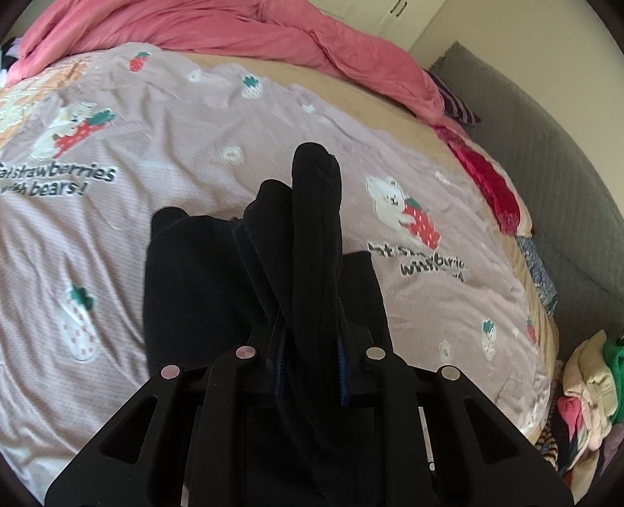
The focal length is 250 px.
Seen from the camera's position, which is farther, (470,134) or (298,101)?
(470,134)

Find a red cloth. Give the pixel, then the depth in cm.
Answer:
(489,180), 78.0 cm

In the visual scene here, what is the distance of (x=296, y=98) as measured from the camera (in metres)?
0.45

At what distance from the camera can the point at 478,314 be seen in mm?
361

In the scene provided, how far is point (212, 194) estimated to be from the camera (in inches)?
10.15

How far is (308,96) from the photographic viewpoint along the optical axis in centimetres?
46.5

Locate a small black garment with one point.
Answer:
[189,280]

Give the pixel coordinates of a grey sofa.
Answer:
[569, 172]

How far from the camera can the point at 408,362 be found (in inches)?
10.16

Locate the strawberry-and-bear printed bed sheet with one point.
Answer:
(109,132)

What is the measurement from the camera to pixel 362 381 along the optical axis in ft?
0.22

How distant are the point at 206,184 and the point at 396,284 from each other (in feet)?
0.88

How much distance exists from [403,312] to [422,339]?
46mm

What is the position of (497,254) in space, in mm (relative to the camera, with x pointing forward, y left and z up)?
(523, -495, -5)

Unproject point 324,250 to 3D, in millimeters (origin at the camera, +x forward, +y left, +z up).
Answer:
(112, -6, 2)

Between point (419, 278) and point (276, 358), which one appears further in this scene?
point (419, 278)

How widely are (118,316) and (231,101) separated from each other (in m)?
0.39

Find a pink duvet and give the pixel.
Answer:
(238, 28)

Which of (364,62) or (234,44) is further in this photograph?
(364,62)

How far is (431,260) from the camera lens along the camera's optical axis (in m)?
0.36

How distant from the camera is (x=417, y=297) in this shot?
31.5 cm

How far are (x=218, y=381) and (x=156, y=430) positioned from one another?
0.03 metres
